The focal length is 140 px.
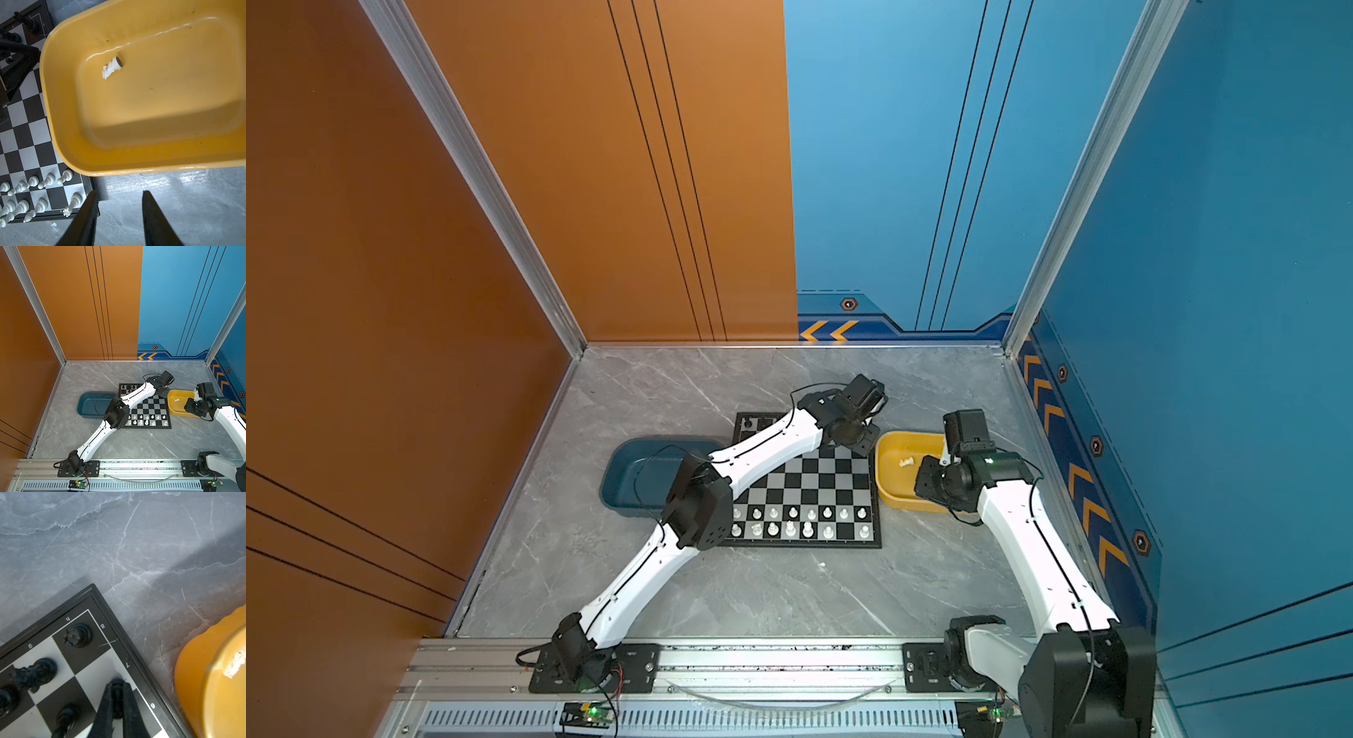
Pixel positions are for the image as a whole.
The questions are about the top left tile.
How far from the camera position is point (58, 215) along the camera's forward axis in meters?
0.231

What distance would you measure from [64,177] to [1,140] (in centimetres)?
14.5

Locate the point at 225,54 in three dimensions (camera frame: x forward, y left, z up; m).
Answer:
(0.168, -0.123, 0.078)

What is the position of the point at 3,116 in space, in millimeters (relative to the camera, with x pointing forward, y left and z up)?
(133, 118, 6)

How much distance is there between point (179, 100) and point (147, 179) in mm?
116

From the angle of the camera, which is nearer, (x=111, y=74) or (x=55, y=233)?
(x=111, y=74)

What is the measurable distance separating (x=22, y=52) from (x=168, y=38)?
185mm

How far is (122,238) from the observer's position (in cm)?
23.0

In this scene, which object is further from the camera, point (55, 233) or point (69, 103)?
point (55, 233)

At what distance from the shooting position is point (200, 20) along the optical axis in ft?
0.552

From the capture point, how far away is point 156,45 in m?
0.183

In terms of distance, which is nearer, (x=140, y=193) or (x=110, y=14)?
(x=110, y=14)

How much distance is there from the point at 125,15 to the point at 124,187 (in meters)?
0.216

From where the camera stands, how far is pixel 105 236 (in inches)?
9.34

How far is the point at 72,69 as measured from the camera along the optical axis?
0.200m

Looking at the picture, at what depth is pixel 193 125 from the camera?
18.3 centimetres

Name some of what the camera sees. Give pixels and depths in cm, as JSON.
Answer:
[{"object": "white knight", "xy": [111, 67], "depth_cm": 18.9}, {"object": "yellow tray", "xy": [46, 85], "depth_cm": 16.0}]

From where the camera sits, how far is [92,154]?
0.192 metres
